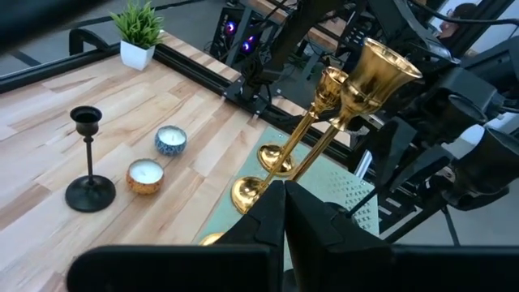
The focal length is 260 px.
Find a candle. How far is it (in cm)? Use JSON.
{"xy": [144, 173], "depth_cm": 47.2}
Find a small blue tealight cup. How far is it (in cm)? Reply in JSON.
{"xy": [170, 136], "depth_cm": 55.7}
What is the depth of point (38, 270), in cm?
33.8
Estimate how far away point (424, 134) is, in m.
0.299
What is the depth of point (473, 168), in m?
0.318
